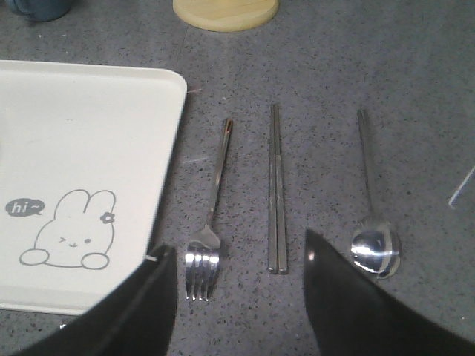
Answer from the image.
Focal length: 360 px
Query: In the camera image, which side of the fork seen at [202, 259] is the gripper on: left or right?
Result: right
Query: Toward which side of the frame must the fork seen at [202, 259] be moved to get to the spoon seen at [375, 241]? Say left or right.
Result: right
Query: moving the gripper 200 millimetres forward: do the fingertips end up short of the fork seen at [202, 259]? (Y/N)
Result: N
